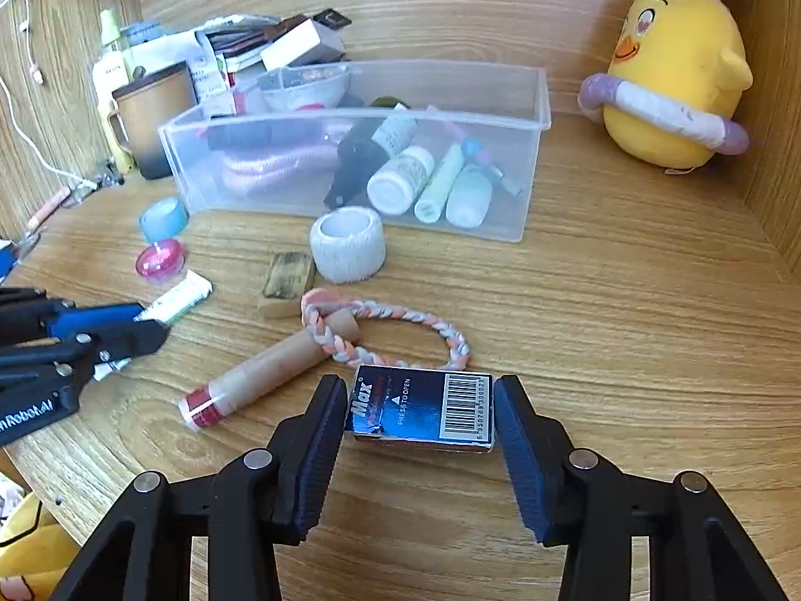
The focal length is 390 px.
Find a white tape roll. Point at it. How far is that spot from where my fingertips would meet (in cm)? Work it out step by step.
Where the fingertips would meet: pixel (420, 397), depth ≈ 12.9 cm
White tape roll: pixel (346, 239), depth ≈ 18.2 cm
Ahead = object depth - fingertip depth = 18.2 - 12.9 = 5.3 cm
Right of the fingertips ≈ -3.5 cm
Down from the fingertips ≈ -6.1 cm
Total distance = √(ahead² + right² + down²) = √(5.3² + (-3.5)² + (-6.1)²) = 8.8 cm
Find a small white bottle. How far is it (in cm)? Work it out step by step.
Position in the image: (398, 182)
Edges: (385, 163), (417, 195)
Size in pixels = √((417 - 385)² + (195 - 163)²) = 45 px
Physical size ≈ 2.5 cm
Depth = focal length · physical size / size in pixels = 390 · 2.5 / 45 = 21.7 cm
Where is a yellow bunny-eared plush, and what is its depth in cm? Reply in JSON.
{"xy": [678, 48], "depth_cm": 19.7}
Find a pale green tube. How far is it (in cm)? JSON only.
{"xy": [429, 208], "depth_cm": 21.5}
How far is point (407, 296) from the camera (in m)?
0.188
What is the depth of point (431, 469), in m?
0.123
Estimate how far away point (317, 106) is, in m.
0.348
